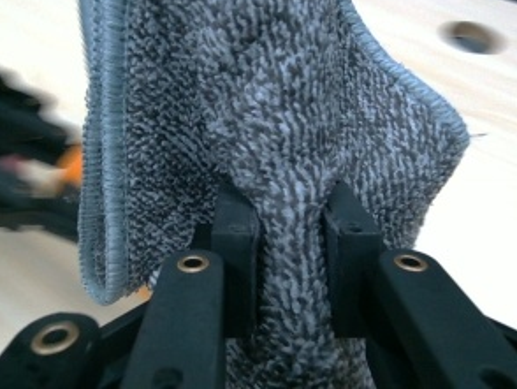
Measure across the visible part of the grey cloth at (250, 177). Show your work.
Actual size ≈ 9.3 cm
Endpoints: (83, 177), (445, 177)
Apparent size = 445 − 83 = 362 px
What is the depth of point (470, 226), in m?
0.251
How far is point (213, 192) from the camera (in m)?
0.097
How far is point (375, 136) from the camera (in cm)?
10.0
